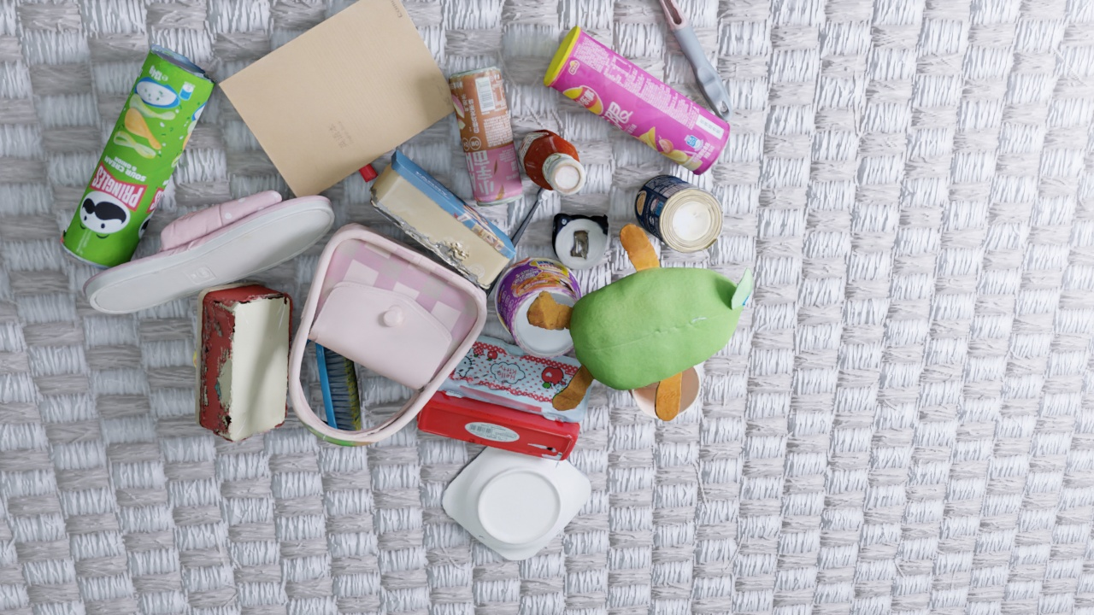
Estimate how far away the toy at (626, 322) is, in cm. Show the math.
Edge pixels: (528, 313), (741, 313)
Actual size ~ 23.3 cm
Size in pixels = 741 - 528 = 213 px
Focal length ~ 780 px
Depth = focal length * actual size / size in pixels = 780 * 23.3 / 213 = 85.3 cm
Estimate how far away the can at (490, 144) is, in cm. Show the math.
Edge pixels: (474, 70), (501, 203)
Actual size ~ 15.3 cm
Size in pixels = sqrt((501 - 474)**2 + (203 - 70)**2) = 136 px
Depth = focal length * actual size / size in pixels = 780 * 15.3 / 136 = 87.8 cm
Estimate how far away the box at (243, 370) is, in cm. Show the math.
Edge pixels: (250, 281), (237, 441)
Actual size ~ 18.1 cm
Size in pixels = sqrt((250 - 237)**2 + (441 - 281)**2) = 161 px
Depth = focal length * actual size / size in pixels = 780 * 18.1 / 161 = 87.7 cm
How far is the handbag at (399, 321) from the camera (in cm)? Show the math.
Edge pixels: (421, 254), (327, 441)
Actual size ~ 23.5 cm
Size in pixels = sqrt((421 - 327)**2 + (441 - 254)**2) = 209 px
Depth = focal length * actual size / size in pixels = 780 * 23.5 / 209 = 87.7 cm
